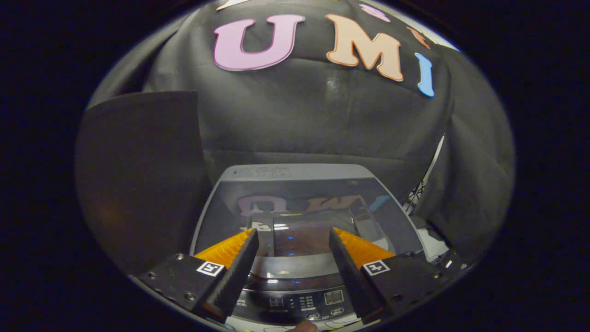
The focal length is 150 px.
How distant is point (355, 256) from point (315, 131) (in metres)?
0.431

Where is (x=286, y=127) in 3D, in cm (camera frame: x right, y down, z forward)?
(-3.6, -15.9, 44.5)

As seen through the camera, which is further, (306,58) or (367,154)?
(367,154)

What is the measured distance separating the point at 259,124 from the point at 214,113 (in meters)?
0.162

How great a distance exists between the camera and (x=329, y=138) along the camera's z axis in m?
0.479

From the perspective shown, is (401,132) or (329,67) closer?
(329,67)

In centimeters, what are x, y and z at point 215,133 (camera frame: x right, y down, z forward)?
(-27.9, -15.0, 43.7)

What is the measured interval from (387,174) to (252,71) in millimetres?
690

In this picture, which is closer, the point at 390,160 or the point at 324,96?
the point at 324,96

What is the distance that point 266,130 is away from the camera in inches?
17.51

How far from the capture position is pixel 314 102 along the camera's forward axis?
0.408m

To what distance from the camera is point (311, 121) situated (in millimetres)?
441

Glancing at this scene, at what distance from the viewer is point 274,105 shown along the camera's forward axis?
1.329ft

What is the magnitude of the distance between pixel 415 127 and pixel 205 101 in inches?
32.04

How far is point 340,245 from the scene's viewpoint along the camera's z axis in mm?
112

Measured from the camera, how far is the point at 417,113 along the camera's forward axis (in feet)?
1.437

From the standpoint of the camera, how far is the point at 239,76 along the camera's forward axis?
13.32 inches

